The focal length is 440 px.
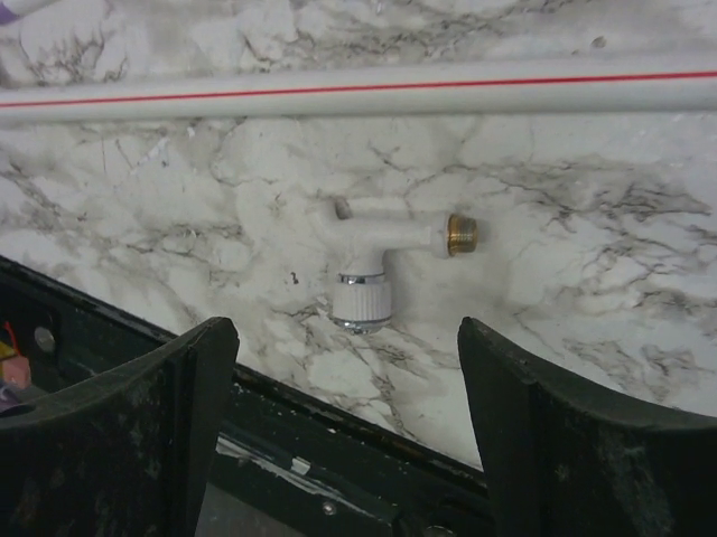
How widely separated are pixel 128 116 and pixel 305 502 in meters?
0.345

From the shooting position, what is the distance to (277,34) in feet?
0.907

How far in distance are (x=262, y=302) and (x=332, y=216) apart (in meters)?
0.100

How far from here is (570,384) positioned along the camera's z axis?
3.44 inches

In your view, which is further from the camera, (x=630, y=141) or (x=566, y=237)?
(x=566, y=237)

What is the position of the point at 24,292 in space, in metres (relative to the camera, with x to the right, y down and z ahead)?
(-0.351, 0.022, 0.450)

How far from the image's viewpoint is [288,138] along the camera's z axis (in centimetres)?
29.3

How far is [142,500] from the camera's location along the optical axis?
8.8 cm

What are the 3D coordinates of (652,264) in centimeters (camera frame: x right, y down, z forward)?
(15.6, -0.4, 23.4)

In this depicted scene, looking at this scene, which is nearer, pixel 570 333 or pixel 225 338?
pixel 225 338

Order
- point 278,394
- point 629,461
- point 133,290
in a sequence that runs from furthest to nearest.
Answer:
point 133,290 → point 278,394 → point 629,461

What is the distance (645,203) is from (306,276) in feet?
0.700

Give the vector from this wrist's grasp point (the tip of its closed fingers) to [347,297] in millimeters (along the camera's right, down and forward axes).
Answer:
(-3, -4, 120)

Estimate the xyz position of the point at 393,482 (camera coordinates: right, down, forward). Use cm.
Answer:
(2.5, 16.5, 34.2)

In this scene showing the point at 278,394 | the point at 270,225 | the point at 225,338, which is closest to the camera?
the point at 225,338

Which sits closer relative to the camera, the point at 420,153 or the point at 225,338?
the point at 225,338

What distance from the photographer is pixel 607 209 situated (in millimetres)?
234

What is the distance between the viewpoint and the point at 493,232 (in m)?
0.260

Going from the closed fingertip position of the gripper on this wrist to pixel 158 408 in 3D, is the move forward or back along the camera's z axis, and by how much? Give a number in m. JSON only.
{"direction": "back", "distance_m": 0.055}

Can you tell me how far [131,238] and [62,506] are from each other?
35.1cm

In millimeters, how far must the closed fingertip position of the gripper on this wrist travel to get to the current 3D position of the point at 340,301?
124

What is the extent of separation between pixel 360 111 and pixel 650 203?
0.166m

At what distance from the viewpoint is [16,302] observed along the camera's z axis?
45.7 centimetres

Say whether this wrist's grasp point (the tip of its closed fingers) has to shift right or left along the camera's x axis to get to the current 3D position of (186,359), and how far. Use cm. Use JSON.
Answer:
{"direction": "left", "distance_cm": 3.8}

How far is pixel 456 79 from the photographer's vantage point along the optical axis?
0.228 metres

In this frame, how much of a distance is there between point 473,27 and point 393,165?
0.281 feet

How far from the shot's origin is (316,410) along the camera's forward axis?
1.153 feet
